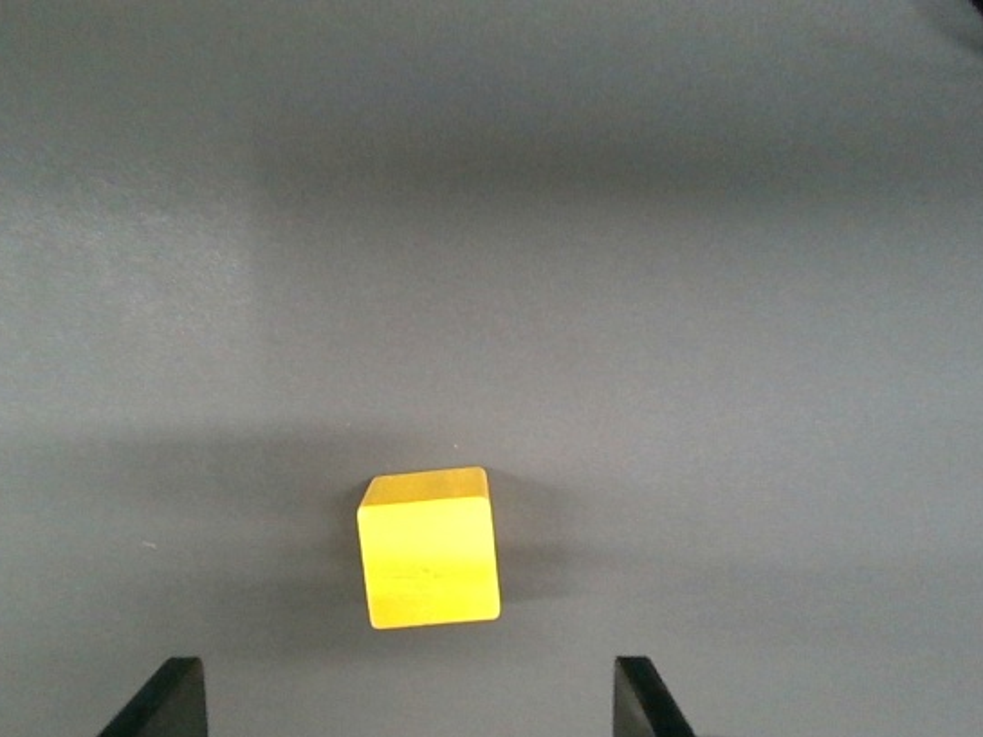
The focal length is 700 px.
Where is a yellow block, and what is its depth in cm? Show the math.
Position in the image: (426, 521)
Edges: (362, 555), (493, 542)
Span in the image = √((493 − 362)² + (555 − 542)²) = 132 px
Actual span ≈ 4.7 cm
Depth = focal length × actual span / span in the image = 700 × 4.7 / 132 = 24.9 cm
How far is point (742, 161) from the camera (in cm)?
28.8
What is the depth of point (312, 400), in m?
0.303
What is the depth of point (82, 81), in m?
0.287
